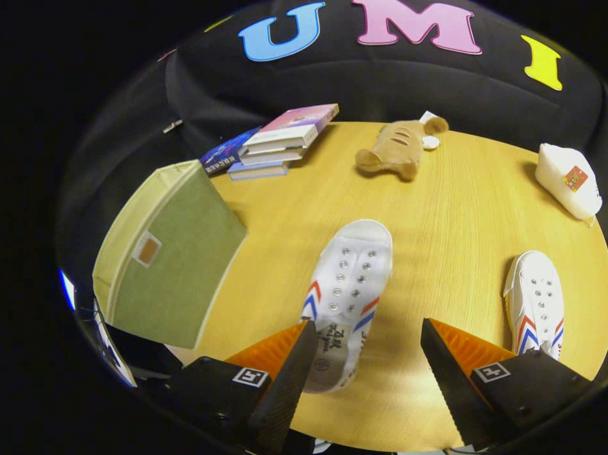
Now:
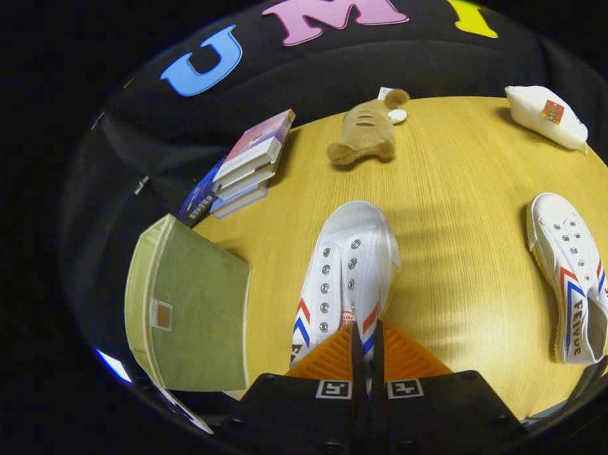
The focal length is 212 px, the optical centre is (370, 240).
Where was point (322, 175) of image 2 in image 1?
[343, 174]
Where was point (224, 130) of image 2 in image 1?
[269, 102]
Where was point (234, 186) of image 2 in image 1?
[259, 155]
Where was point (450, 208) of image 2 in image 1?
[446, 238]
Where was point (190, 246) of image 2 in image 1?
[202, 196]
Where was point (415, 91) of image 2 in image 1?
[456, 124]
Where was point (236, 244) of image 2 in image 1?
[240, 209]
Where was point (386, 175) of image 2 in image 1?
[400, 193]
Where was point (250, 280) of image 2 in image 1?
[239, 248]
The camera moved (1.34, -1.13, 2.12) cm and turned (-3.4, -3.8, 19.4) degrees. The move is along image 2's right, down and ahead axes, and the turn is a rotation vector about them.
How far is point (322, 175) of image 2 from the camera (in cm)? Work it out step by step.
Same point in image 1: (343, 174)
Lens distortion: too large to triangulate
Depth by eye ≈ 39.4 cm
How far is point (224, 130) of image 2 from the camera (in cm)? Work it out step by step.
Same point in image 1: (269, 102)
Lens distortion: too large to triangulate
Depth by eye ≈ 54.1 cm
